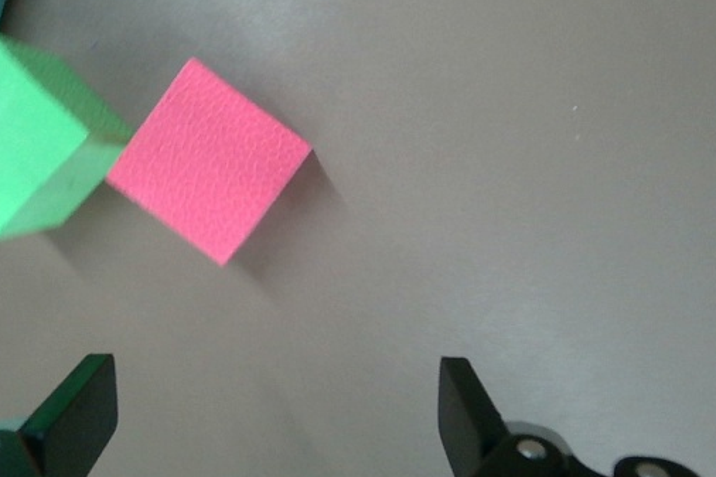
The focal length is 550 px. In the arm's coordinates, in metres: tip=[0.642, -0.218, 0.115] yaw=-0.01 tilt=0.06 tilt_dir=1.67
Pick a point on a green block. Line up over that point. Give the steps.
Green block: at (0, 133)
Spot straight below the gripper: (293, 295)
Gap right in the image ≈ -0.117 m
Gap up in the image ≈ 0.082 m
Image right, in the arm's axes = (cos(yaw), sin(yaw)) = (cos(-0.01), sin(-0.01)) = (1.000, -0.010)
Image up, in the arm's axes = (-sin(yaw), cos(yaw)) = (0.010, 1.000)
Move = gap right × image right + gap up × image up = -0.117 × (1.000, -0.010) + 0.082 × (0.010, 1.000) = (-0.116, 0.083) m
Target = tip + move = (0.642, -0.218) + (-0.116, 0.083) = (0.526, -0.135) m
Distance to move = √((-0.116)² + 0.083²) = 0.143 m
Already lined up (within 0.02 m)? 0.143 ≥ 0.02, so no
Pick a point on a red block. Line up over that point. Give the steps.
Red block: at (212, 157)
Spot straight below the gripper: (293, 295)
Gap right in the image ≈ -0.028 m
Gap up in the image ≈ 0.070 m
Image right, in the arm's axes = (cos(yaw), sin(yaw)) = (cos(-0.01), sin(-0.01)) = (1.000, -0.010)
Image up, in the arm's axes = (-sin(yaw), cos(yaw)) = (0.010, 1.000)
Move = gap right × image right + gap up × image up = -0.028 × (1.000, -0.010) + 0.070 × (0.010, 1.000) = (-0.027, 0.070) m
Target = tip + move = (0.642, -0.218) + (-0.027, 0.070) = (0.615, -0.148) m
Distance to move = √((-0.027)² + 0.070²) = 0.075 m
Already lined up (within 0.02 m)? 0.075 ≥ 0.02, so no
